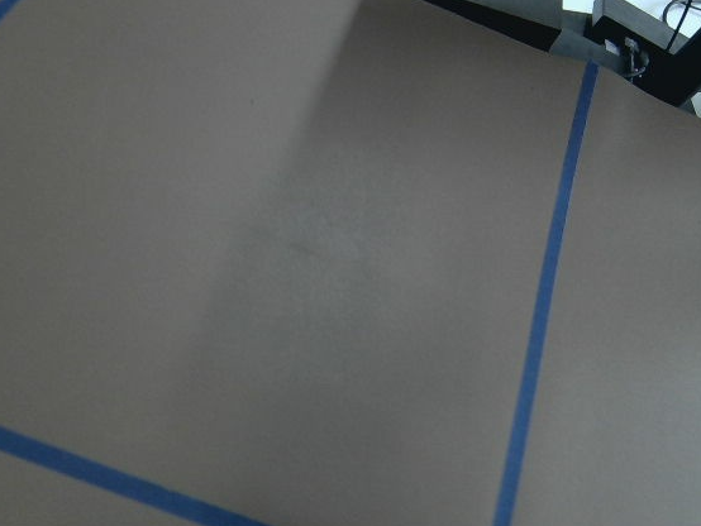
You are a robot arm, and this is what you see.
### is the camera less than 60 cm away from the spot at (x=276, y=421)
yes

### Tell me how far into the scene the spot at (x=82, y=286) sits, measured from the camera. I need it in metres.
0.321

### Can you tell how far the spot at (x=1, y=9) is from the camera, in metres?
0.378

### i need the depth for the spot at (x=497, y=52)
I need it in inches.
18.2

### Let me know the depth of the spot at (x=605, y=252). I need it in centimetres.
40.8

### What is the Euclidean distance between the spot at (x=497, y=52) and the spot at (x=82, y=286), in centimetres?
34.9

